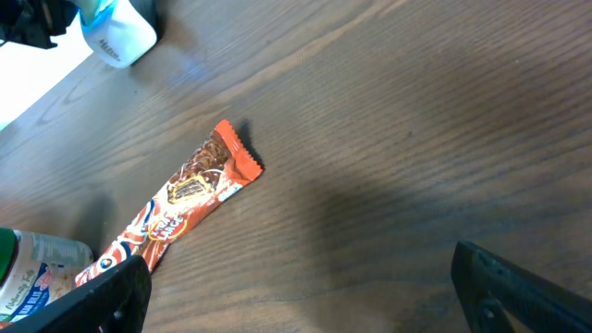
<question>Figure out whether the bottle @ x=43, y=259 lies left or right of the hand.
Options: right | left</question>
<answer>left</answer>
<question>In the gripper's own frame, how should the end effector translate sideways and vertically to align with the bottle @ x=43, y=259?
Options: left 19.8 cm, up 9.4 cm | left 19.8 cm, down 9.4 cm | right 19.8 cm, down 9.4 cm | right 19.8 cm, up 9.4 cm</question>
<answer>left 19.8 cm, down 9.4 cm</answer>
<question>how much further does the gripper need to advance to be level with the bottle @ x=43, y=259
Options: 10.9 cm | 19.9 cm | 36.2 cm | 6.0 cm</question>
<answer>10.9 cm</answer>
